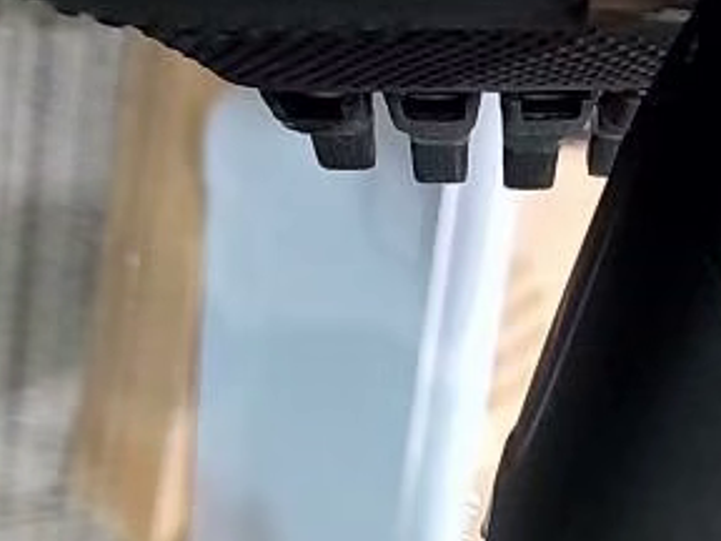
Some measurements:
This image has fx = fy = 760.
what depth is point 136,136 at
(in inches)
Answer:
Roughly 26.0 inches from the viewpoint.
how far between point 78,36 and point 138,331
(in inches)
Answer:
Straight line: 9.5 inches.
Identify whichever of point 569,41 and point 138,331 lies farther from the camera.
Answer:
Point 138,331, by depth.
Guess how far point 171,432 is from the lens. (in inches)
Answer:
Somewhere near 24.4 inches.
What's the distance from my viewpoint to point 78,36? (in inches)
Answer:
About 25.7 inches from the camera.
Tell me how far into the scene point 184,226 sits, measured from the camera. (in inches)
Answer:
23.5 inches.
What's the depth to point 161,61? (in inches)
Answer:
Maybe 24.5 inches.
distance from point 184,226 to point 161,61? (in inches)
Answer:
roughly 5.3 inches
